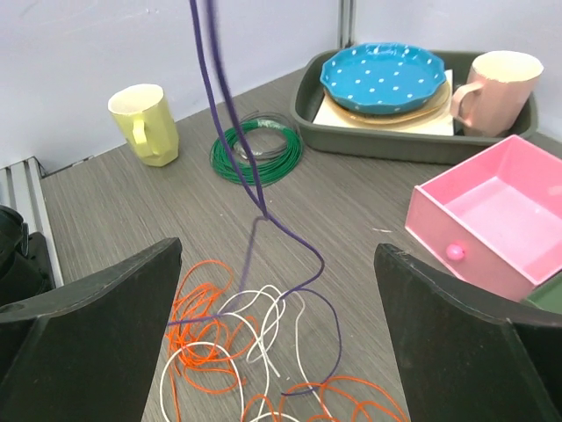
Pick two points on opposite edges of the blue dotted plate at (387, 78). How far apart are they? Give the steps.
True span ~ 19.3 cm
Edge pixels: (320, 78), (445, 78)
Span in the image = 445 - 320 = 125 px
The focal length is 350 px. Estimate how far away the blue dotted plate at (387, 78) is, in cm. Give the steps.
Depth = focal length * true span / span in the image = 350 * 19.3 / 125 = 54.0 cm
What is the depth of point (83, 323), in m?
0.078
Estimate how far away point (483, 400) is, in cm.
7.3
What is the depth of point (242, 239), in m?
0.455
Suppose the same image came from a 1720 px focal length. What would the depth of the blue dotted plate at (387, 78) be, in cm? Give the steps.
Depth = focal length * true span / span in the image = 1720 * 19.3 / 125 = 265.6 cm
